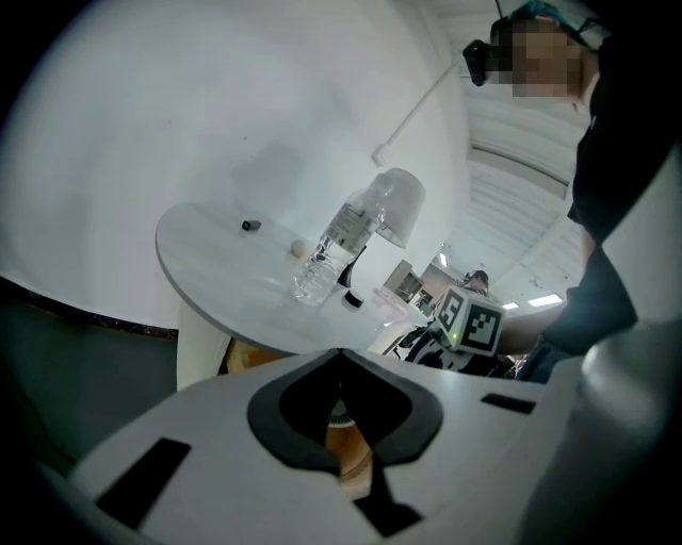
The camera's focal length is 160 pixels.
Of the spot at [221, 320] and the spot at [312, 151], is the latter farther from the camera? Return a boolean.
True
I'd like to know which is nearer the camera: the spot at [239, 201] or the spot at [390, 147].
The spot at [239, 201]
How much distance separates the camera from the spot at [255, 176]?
Around 48.2 cm
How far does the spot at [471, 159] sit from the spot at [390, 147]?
Around 140.5 cm
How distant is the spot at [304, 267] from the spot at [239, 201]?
Around 47.0 cm
